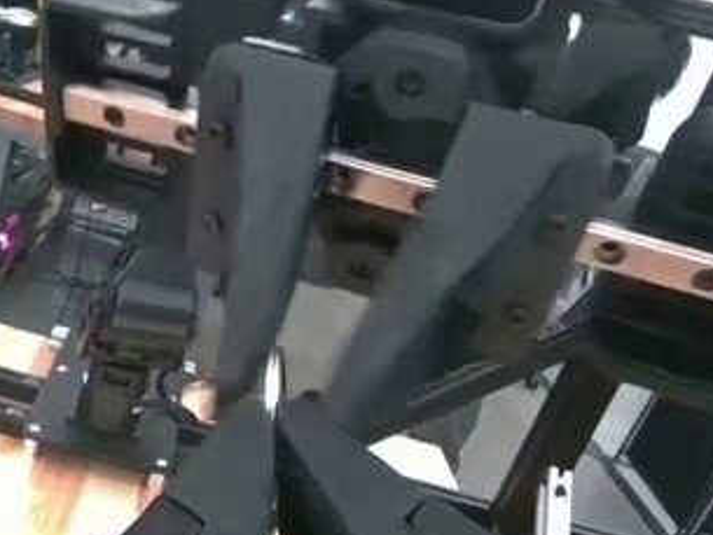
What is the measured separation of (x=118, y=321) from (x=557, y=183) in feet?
1.533

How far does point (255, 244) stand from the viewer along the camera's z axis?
0.149 meters

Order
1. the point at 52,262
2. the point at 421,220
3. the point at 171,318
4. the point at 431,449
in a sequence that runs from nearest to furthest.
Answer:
1. the point at 421,220
2. the point at 171,318
3. the point at 431,449
4. the point at 52,262

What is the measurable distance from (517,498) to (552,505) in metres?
0.036

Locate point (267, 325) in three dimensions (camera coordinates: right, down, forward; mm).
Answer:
(-17, 11, 141)

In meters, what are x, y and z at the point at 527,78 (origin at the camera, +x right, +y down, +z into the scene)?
(0.036, -0.041, 0.179)

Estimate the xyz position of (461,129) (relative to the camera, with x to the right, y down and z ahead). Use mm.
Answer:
(21, -28, 165)

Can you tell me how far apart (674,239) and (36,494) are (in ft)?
1.688

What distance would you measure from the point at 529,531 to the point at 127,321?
0.390 metres

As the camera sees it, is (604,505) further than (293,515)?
Yes

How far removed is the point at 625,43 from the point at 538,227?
49 millimetres

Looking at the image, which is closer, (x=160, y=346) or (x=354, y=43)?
(x=354, y=43)

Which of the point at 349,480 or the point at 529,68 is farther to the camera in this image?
the point at 529,68

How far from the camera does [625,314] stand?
0.600ft

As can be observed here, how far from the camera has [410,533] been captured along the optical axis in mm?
68

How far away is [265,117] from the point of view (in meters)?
0.163

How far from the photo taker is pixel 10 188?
209.4cm

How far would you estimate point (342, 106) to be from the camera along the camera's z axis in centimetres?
17.6

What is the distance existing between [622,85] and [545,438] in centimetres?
52.7

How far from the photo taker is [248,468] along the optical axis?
0.262 feet

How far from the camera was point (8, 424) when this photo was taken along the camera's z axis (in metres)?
0.592

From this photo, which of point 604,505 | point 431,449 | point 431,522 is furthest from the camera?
point 604,505

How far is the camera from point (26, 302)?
246.2cm
